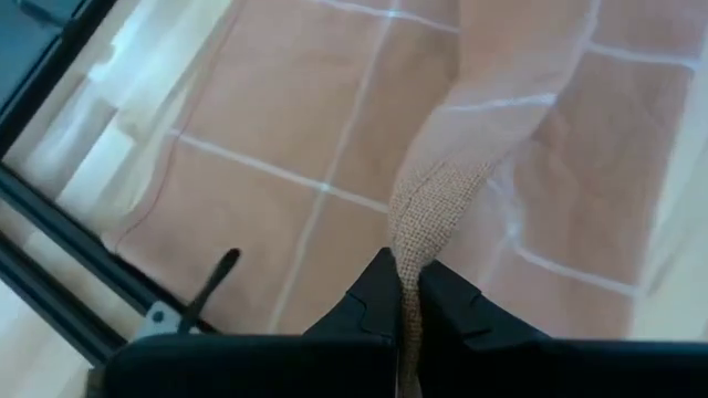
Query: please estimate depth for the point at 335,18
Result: 34.9 centimetres
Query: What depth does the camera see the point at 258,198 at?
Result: 32.4 centimetres
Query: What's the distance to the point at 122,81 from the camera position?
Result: 38.8 centimetres
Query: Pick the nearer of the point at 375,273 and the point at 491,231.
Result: the point at 375,273
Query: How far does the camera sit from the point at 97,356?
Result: 31.2 centimetres
